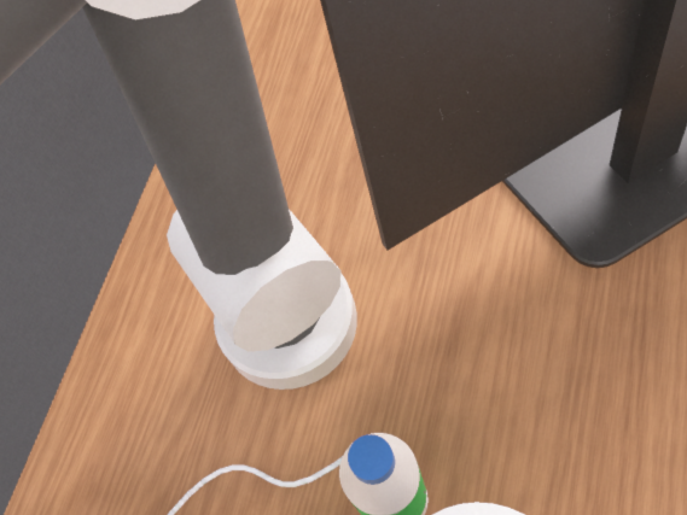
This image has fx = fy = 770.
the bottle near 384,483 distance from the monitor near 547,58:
311 mm
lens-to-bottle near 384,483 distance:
509 mm
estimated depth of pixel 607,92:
620 mm
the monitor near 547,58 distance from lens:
541 mm
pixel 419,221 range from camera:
616 mm
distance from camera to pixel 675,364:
630 mm
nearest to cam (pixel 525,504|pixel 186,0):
pixel 186,0
